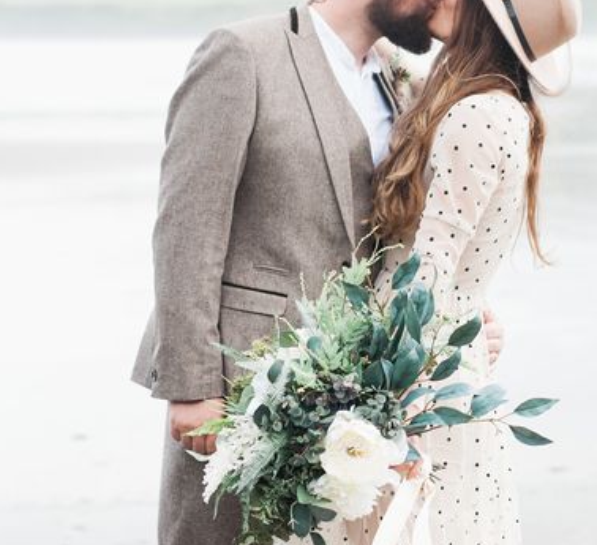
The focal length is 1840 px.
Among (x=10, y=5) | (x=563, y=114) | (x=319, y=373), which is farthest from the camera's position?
(x=10, y=5)

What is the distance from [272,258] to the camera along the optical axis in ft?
12.2

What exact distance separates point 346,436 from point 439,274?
50cm

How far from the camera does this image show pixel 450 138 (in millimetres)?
3655

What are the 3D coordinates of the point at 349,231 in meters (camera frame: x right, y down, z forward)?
(0.10, -0.08, 3.75)

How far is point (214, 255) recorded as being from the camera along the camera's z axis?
364 cm

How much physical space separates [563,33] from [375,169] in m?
0.47

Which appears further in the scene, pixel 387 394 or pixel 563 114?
pixel 563 114

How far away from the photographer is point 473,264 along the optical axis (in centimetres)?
380

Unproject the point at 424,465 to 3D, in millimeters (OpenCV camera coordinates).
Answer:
(246, 378, 3585)

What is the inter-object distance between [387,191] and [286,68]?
32 cm

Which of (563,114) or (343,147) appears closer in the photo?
(343,147)

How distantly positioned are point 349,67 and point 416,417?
0.81m

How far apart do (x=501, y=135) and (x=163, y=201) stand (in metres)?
0.69

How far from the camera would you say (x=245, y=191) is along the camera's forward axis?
373cm

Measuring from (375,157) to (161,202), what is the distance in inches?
18.8

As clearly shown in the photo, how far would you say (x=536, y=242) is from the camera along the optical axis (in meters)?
3.96

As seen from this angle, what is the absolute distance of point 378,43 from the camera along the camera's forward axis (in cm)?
404

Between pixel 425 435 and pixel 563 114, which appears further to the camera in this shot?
pixel 563 114

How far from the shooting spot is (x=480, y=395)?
11.4ft

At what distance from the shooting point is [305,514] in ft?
11.2

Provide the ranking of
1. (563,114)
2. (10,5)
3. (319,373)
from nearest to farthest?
(319,373), (563,114), (10,5)

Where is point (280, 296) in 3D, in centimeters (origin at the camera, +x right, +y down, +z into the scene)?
(-4, 5, 373)
